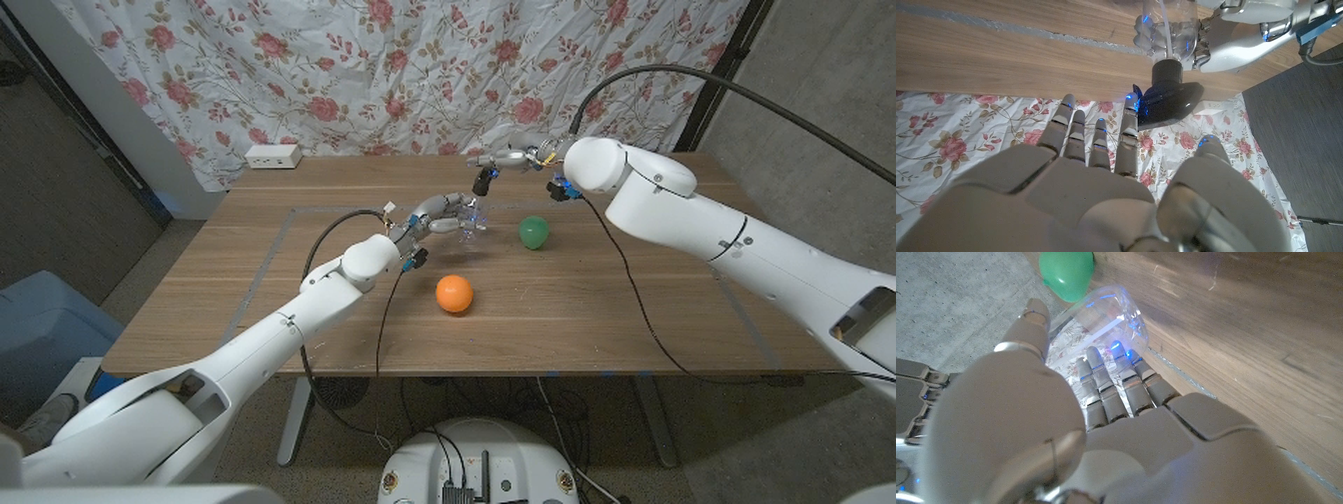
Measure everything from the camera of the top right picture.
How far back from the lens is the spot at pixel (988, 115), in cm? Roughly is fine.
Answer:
Around 46 cm.
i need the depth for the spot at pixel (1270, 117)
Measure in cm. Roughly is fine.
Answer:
The camera is 151 cm from the spot at pixel (1270, 117).
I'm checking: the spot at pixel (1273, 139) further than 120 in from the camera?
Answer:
No
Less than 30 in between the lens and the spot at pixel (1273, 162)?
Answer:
No
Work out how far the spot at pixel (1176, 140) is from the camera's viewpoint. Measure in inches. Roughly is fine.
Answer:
Around 26 in.
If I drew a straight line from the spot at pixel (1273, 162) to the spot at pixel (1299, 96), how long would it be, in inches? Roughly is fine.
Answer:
Best guess: 23 in.
